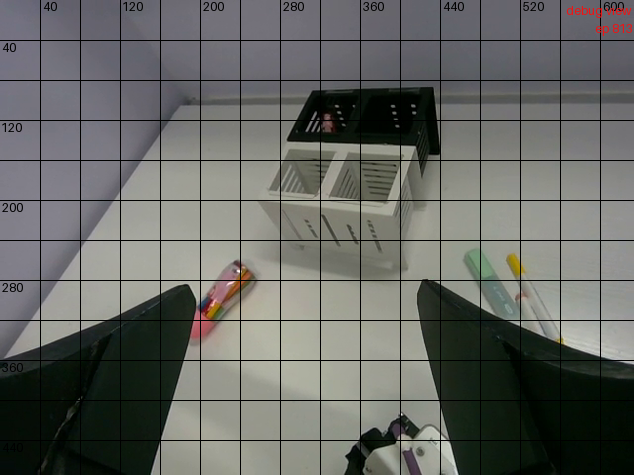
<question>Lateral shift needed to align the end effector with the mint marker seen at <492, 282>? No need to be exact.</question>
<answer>221 millimetres to the right.</answer>
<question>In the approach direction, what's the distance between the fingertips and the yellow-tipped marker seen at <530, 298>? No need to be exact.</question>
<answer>~161 millimetres.</answer>
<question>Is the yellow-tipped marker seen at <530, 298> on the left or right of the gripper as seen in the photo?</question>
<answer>Right.</answer>
